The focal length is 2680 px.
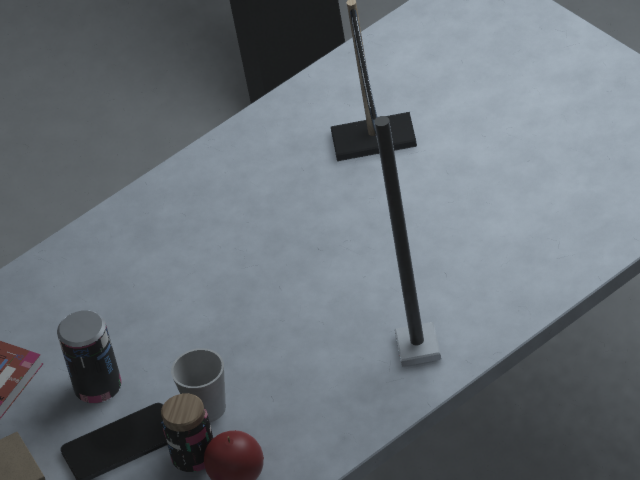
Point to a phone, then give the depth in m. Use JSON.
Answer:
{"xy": [115, 443], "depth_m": 3.568}

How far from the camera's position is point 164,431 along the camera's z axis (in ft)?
11.43

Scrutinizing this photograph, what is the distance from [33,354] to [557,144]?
815 mm

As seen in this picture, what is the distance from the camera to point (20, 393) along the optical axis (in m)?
3.67

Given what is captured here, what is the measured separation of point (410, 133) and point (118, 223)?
44.4 cm

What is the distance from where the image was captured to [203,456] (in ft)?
11.49

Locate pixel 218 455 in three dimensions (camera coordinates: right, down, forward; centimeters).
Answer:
(-13.1, 27.7, 345.1)

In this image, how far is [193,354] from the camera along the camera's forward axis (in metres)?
3.57

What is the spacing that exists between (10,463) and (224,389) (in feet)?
0.98

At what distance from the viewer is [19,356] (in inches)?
145.26

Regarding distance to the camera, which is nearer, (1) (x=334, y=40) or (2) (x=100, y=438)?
(2) (x=100, y=438)

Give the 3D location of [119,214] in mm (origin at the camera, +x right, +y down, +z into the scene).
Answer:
(-291, -37, 3894)

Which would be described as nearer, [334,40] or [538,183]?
[538,183]

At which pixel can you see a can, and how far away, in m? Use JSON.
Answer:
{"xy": [89, 356], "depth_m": 3.565}

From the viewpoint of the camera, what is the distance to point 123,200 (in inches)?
154.07

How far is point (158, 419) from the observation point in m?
3.59

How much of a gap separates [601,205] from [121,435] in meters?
0.76

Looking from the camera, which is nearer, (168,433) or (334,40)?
(168,433)

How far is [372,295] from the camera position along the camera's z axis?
3.71 m
